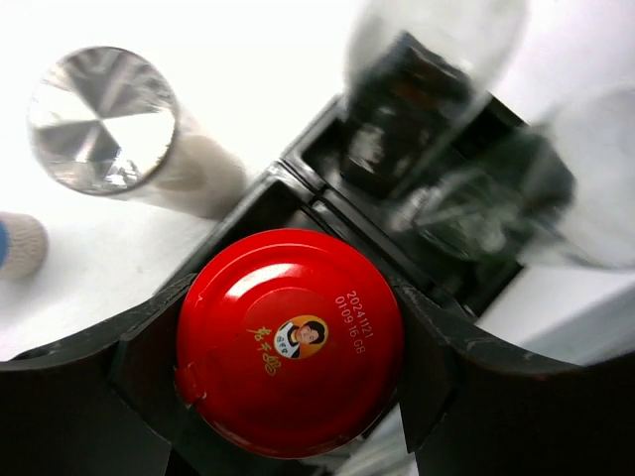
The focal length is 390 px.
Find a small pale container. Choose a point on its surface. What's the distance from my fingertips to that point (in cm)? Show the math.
Where the fingertips would meet: pixel (295, 285), depth ≈ 14.9 cm
Small pale container: pixel (15, 243), depth ≈ 29.8 cm
Ahead = object depth − fingertip depth = 29.8 − 14.9 = 14.9 cm
Right of the fingertips ≈ -22.3 cm
Down from the fingertips ≈ -1.5 cm
Straight-line distance = √(ahead² + right² + down²) = √(14.9² + (-22.3)² + (-1.5)²) = 26.9 cm
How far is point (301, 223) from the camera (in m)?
0.309
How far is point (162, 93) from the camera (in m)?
0.174
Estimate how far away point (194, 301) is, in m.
0.109
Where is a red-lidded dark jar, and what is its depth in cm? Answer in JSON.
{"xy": [290, 340], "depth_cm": 10.4}
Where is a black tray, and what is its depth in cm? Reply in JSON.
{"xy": [299, 182], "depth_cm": 24.4}
